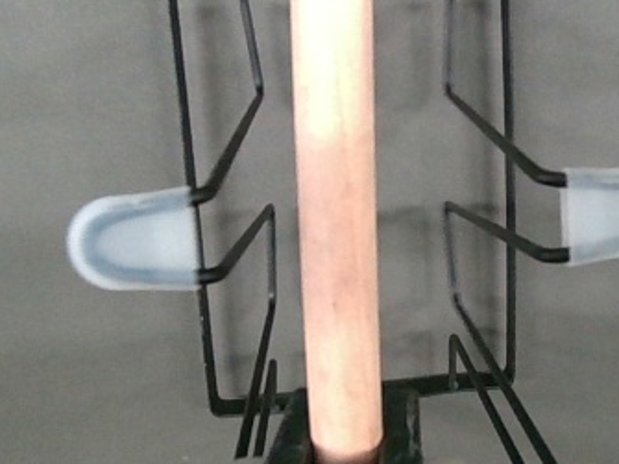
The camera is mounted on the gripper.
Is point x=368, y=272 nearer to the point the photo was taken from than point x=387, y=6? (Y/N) Y
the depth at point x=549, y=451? I'd say 328 mm.
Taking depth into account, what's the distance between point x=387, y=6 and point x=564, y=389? I'd say 188 mm.
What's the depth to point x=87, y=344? Looks like 332 mm.
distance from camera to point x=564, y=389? Around 320 mm.
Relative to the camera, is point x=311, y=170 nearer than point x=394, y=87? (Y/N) Y
